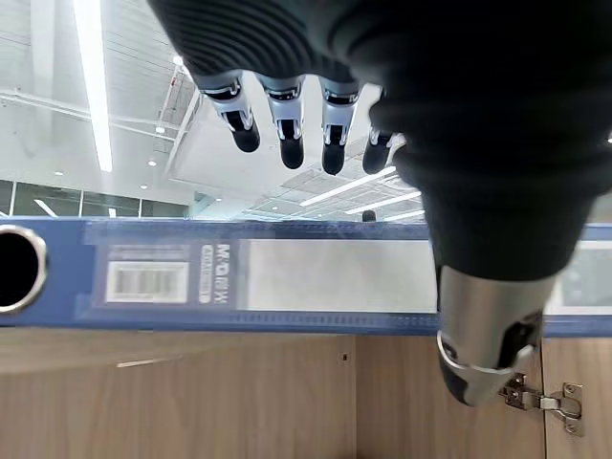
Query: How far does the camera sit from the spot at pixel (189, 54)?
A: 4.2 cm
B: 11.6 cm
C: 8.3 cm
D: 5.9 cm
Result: C
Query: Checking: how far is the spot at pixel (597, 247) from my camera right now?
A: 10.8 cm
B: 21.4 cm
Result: A
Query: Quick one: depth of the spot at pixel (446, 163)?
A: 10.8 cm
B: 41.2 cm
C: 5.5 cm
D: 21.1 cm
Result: C
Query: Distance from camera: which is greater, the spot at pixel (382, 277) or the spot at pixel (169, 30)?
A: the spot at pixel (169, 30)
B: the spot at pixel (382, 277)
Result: B
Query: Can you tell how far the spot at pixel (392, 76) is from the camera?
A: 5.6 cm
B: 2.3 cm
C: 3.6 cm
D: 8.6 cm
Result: A
